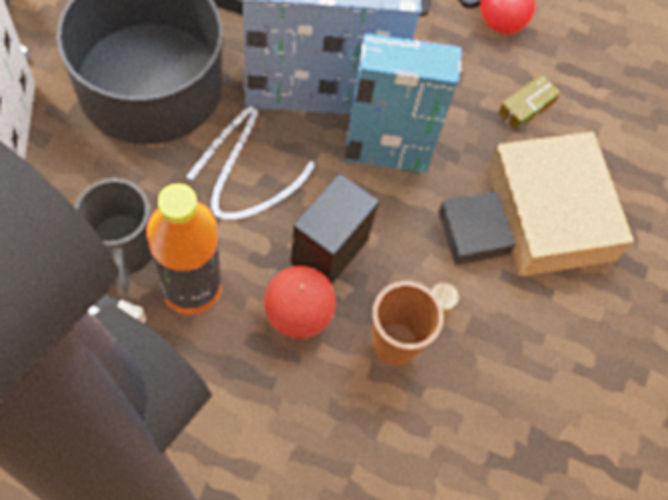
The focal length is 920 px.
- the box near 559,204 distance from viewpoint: 956 millimetres
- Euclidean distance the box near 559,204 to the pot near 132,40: 518 millimetres
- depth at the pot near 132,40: 1056 millimetres
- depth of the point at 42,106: 1016 millimetres
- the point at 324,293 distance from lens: 889 millimetres
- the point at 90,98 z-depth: 945 millimetres
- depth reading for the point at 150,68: 1042 millimetres
